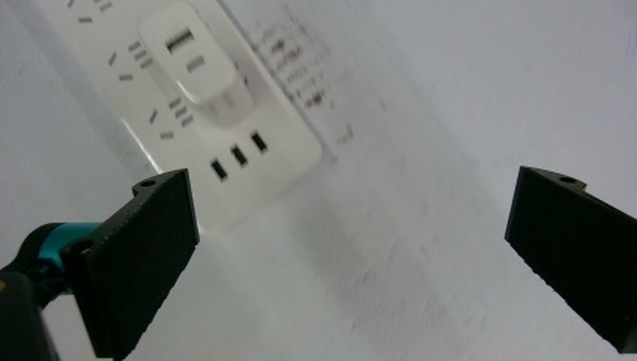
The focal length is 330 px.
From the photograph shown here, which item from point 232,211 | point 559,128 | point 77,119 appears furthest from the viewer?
point 559,128

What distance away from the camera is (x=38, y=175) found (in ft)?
0.677

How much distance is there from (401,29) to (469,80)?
0.201 feet

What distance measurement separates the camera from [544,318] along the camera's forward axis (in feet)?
0.735

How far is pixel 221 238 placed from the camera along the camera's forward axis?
0.695 ft

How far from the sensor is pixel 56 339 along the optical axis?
0.198 metres

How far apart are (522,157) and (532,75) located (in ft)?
0.203

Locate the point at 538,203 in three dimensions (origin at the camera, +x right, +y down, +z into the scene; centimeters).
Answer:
(5.8, 0.6, 8.6)

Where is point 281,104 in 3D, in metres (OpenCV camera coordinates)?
(-0.021, -0.045, 0.193)

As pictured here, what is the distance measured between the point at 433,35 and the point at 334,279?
0.611ft

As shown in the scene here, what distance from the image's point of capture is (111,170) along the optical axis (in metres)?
0.210

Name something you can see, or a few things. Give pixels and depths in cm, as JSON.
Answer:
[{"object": "charger", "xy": [196, 63], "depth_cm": 19.0}]

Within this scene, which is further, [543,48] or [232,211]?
[543,48]

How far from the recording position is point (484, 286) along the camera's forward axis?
0.731 feet

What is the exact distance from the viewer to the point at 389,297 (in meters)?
0.217

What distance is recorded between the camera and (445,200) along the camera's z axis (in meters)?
0.226

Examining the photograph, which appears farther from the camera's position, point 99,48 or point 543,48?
point 543,48

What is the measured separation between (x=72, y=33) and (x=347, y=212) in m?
0.196
